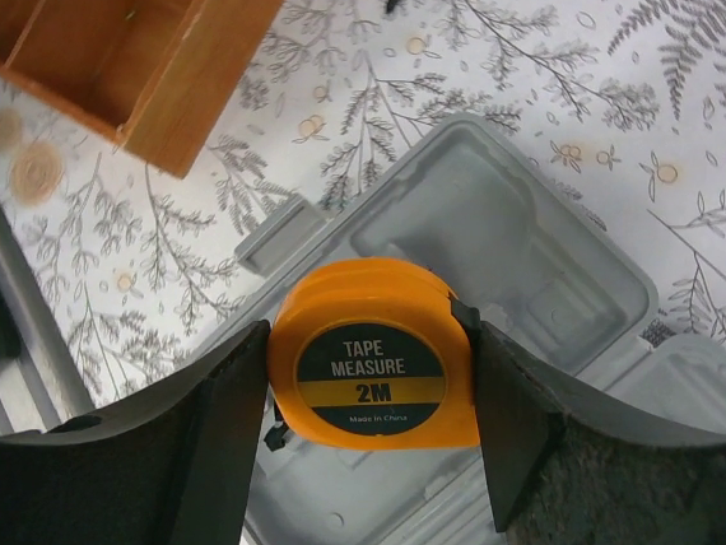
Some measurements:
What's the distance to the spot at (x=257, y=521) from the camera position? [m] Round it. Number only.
0.23
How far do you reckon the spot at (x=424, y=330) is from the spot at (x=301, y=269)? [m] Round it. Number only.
0.12
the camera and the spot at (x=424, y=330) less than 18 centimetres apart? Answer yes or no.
yes
